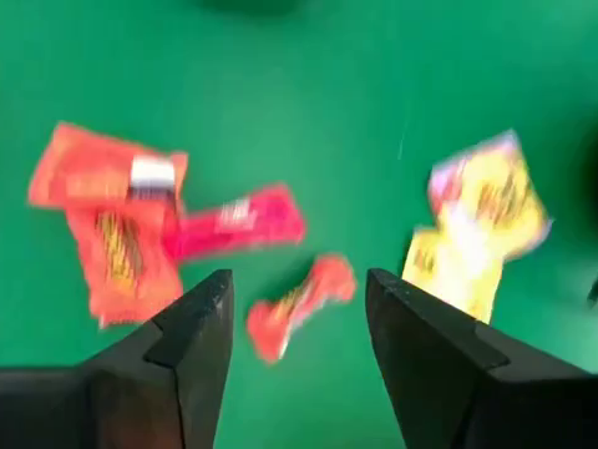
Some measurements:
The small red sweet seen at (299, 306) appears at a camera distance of 25.6 cm.
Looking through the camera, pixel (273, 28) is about 27.5 cm away.
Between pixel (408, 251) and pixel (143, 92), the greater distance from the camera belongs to pixel (408, 251).
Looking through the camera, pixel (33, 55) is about 22.8 cm away.
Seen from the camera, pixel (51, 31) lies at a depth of 23.1 cm.
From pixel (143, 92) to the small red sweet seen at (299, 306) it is 16.8 cm.
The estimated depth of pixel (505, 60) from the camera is 33.2 cm.
